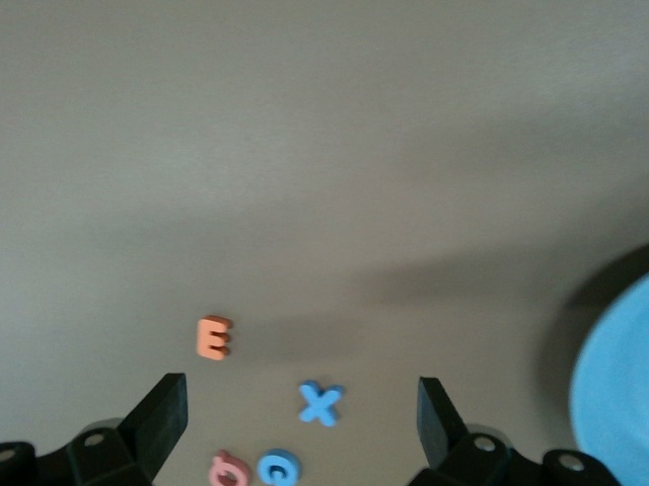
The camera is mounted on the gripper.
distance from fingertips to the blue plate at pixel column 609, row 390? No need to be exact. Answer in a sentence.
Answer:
It measures 8 inches.
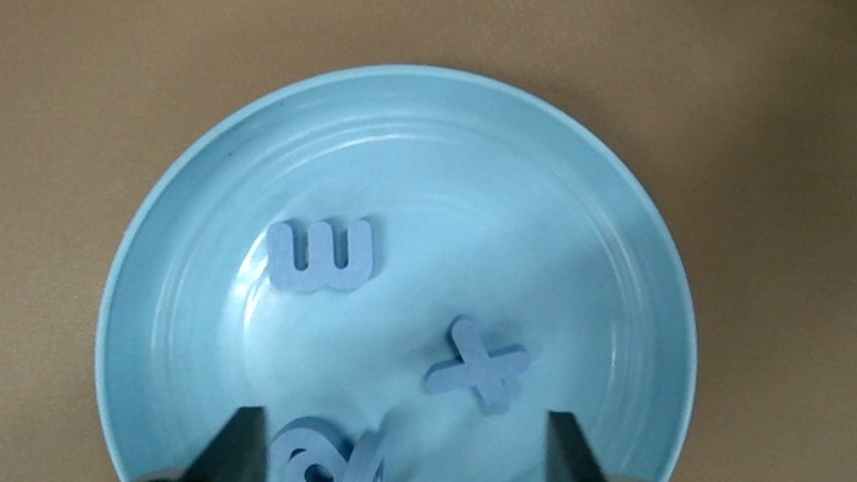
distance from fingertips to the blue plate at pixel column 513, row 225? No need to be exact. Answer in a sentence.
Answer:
It measures 3 inches.
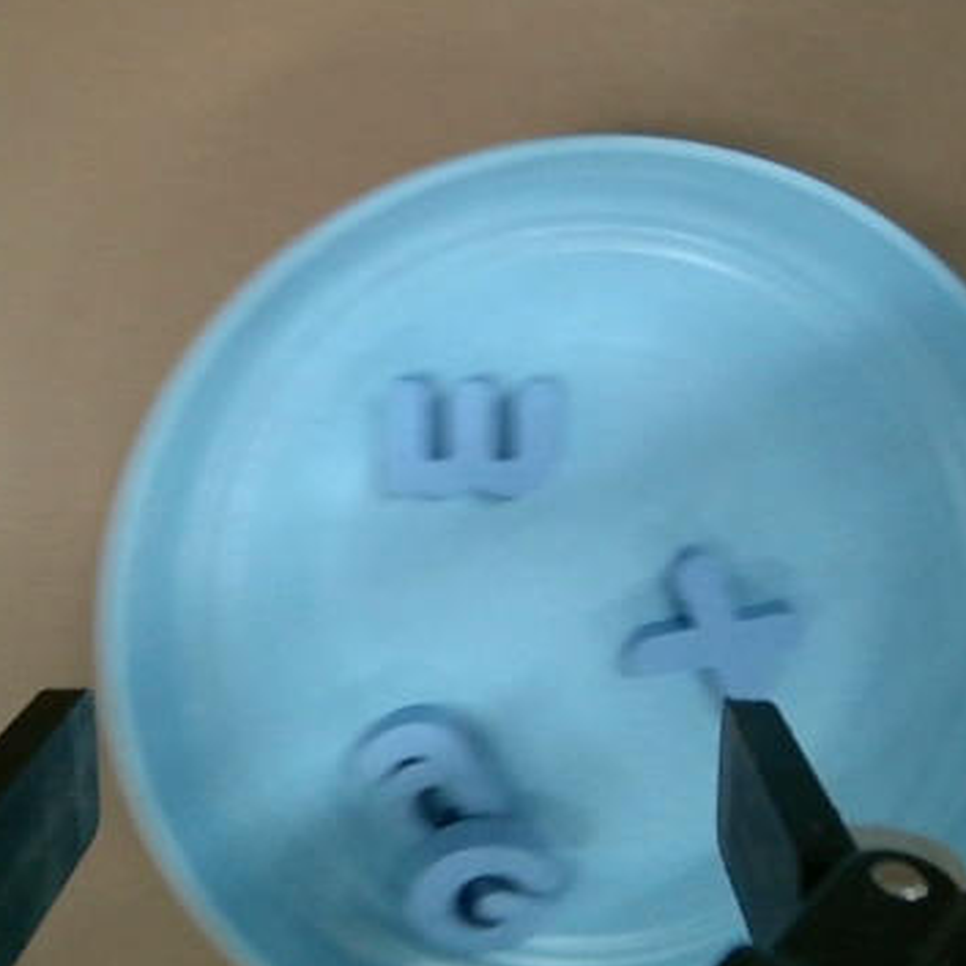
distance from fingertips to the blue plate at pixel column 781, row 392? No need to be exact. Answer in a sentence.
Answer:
It measures 4 inches.
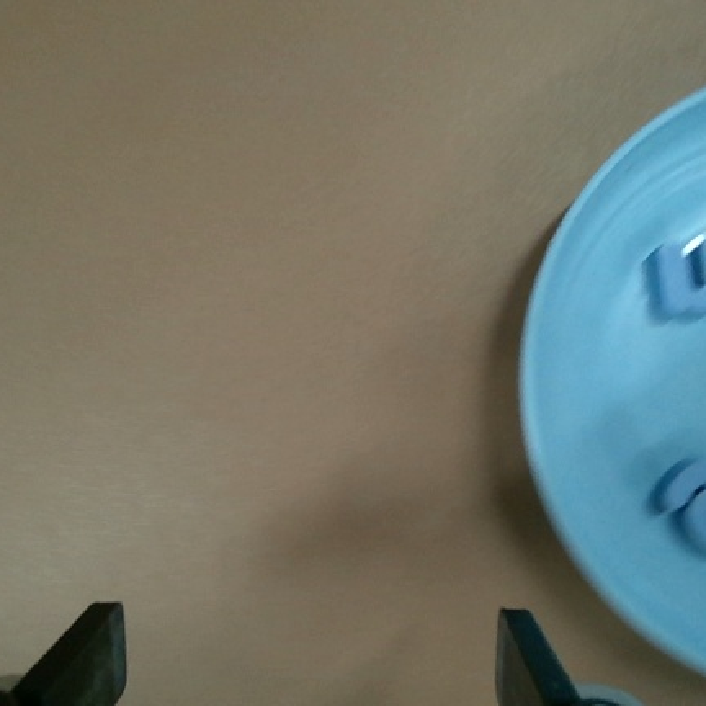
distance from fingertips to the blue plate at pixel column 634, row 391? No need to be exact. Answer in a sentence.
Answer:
It measures 5 inches.
